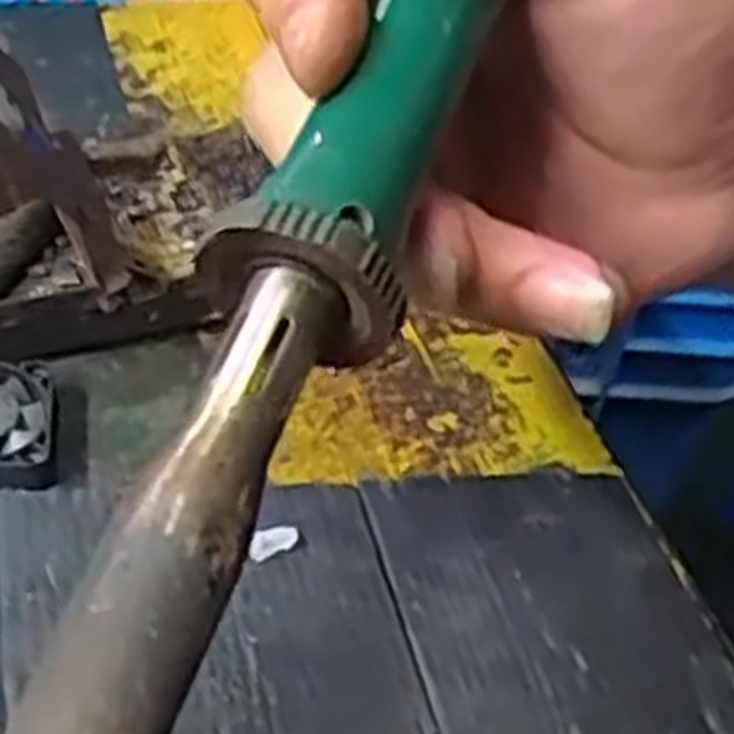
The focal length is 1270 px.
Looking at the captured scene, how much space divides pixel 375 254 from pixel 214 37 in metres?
0.33

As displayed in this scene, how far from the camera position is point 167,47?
1.597ft

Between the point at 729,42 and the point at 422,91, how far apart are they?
65 millimetres

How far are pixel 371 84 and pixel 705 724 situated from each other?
0.461ft

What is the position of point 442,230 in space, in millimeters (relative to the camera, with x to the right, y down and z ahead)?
(12, -23, 224)

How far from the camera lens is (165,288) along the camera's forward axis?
0.33m

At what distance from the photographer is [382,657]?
0.26 m

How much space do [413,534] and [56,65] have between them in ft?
0.84

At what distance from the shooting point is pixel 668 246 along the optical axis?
281mm

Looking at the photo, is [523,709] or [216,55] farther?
[216,55]

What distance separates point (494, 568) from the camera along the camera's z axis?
284 millimetres

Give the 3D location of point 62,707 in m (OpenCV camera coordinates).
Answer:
(-0.039, 0.044, 0.157)

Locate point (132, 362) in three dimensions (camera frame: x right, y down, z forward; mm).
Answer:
(-61, -1, 334)

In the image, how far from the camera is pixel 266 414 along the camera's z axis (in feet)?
0.61

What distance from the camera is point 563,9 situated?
0.807ft

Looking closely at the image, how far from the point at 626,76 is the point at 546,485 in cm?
9.9

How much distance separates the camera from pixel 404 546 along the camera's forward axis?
11.26 inches

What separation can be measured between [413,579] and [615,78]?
10.7 cm

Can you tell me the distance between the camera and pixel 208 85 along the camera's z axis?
46.8 centimetres
